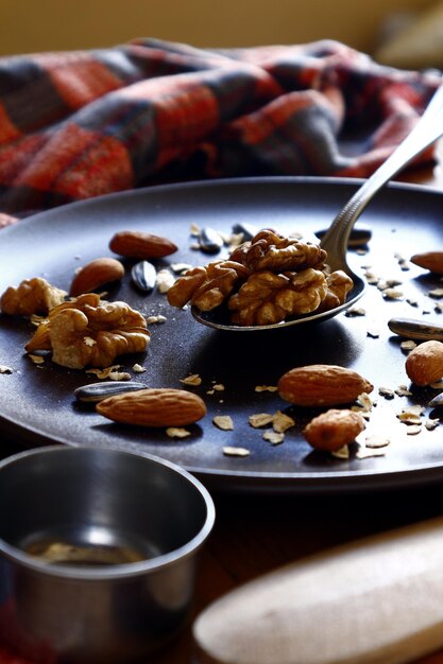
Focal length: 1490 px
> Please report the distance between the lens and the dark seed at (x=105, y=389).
327 millimetres
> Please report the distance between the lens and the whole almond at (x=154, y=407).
315 millimetres
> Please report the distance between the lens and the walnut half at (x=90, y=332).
350 millimetres
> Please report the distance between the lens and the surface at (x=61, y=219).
427 millimetres
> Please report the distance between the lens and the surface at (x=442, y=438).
316 millimetres
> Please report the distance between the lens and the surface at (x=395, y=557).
278 millimetres
